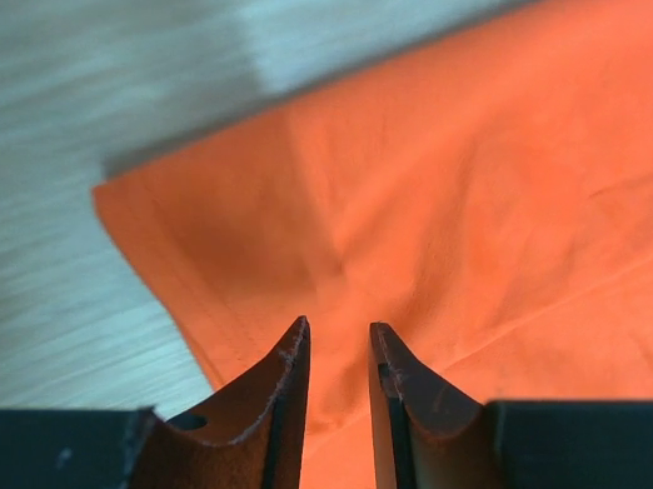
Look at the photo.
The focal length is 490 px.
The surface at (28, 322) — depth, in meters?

0.161 metres or so.

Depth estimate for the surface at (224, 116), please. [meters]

It's 0.151 metres away.

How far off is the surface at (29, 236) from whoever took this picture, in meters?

0.151 metres from the camera.

